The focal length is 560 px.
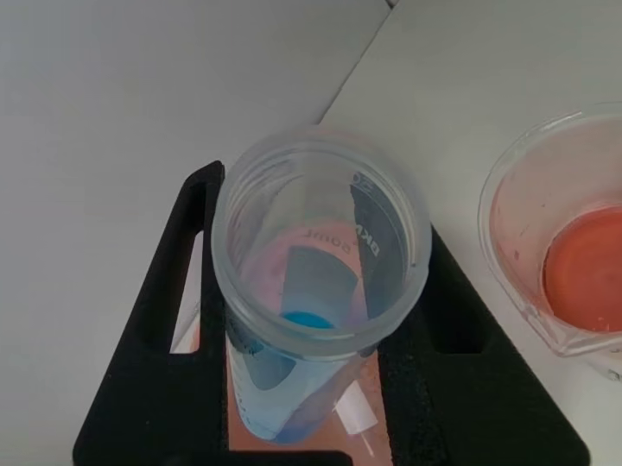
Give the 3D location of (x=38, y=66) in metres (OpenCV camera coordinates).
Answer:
(-0.124, -0.076, 0.237)

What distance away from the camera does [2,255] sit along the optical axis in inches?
10.57

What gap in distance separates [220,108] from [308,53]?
7.3 centimetres

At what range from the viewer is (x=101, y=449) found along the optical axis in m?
0.07

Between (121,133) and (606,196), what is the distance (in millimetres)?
247

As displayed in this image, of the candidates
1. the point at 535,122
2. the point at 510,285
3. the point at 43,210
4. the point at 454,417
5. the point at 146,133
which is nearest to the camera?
the point at 454,417

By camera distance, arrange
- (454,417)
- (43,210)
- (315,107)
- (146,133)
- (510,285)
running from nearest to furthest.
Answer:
(454,417)
(510,285)
(43,210)
(146,133)
(315,107)

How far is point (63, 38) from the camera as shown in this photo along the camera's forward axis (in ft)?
0.78

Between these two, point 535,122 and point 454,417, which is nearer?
point 454,417

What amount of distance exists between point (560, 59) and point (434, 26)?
0.275 ft

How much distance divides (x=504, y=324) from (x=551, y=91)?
132 mm

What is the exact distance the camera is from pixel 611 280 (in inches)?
11.14

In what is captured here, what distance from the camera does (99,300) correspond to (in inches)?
13.01

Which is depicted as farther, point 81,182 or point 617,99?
point 617,99

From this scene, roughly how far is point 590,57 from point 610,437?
7.65 inches

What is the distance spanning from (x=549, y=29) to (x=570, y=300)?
158mm

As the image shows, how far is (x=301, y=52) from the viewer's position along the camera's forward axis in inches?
13.79

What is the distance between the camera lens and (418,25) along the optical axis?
0.38 meters

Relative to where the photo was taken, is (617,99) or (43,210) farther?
(617,99)

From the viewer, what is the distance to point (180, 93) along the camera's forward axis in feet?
0.98

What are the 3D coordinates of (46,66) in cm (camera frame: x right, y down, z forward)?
(-12.2, -7.7, 23.9)

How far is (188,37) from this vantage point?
0.29m

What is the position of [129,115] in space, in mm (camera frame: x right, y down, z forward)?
(-96, -62, 282)
